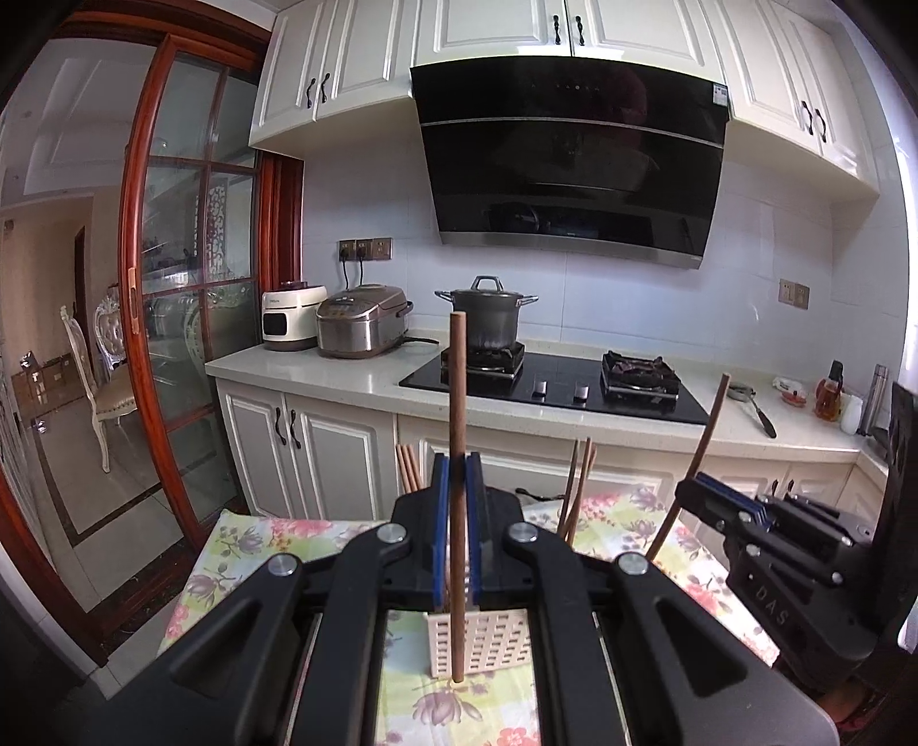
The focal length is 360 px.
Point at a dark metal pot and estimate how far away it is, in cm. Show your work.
Pixel: (492, 311)
Edges: (437, 290), (517, 328)
Span in pixels = sqrt((517 - 437)**2 + (328 - 290)**2) = 89 px
True span ~ 25.0 cm
Distance = focal length * true span / span in pixels = 360 * 25.0 / 89 = 101.1 cm
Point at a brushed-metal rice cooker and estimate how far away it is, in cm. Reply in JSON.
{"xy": [361, 322], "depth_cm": 105.2}
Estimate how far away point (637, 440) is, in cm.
66.3
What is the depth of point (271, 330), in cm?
114.6
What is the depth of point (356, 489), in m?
0.981
